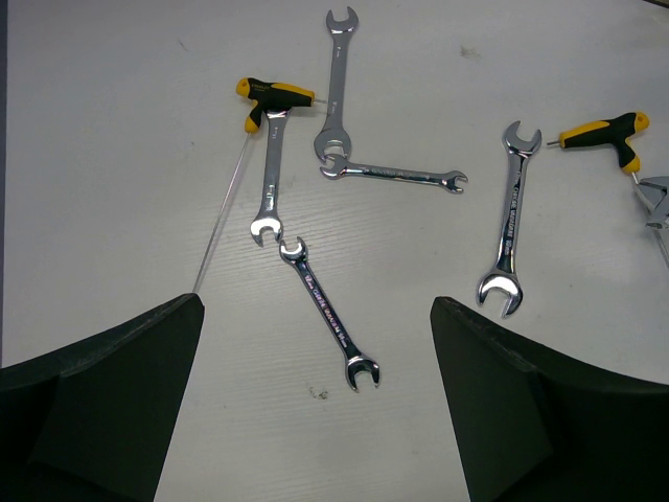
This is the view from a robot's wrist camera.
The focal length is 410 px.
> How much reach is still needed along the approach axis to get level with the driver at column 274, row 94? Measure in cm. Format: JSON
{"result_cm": 28.0}
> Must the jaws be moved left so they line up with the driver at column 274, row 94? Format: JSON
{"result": true}
